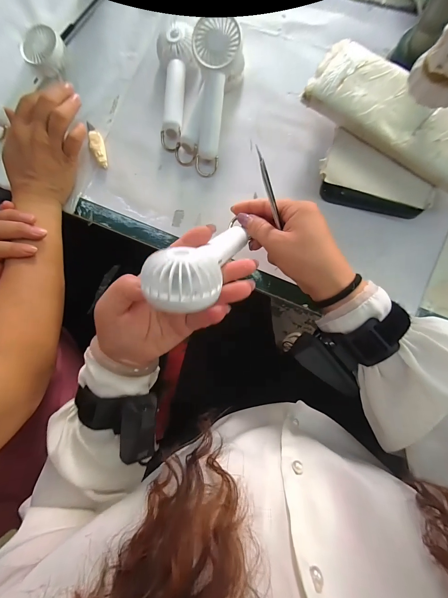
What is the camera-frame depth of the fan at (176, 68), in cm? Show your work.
Edges: (172, 22), (178, 146)
Actual span across the view: about 16.3 cm
Span in the image = sqrt((178 - 172)^2 + (146 - 22)^2) = 124 px
Focal length: about 270 px
Depth = focal length * actual span / span in the image = 270 * 16.3 / 124 = 35.5 cm
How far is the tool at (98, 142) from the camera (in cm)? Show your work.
Edges: (86, 121), (106, 169)
Actual span across the view: about 7.1 cm
Span in the image = sqrt((106 - 86)^2 + (169 - 121)^2) = 52 px
Depth = focal length * actual span / span in the image = 270 * 7.1 / 52 = 36.9 cm
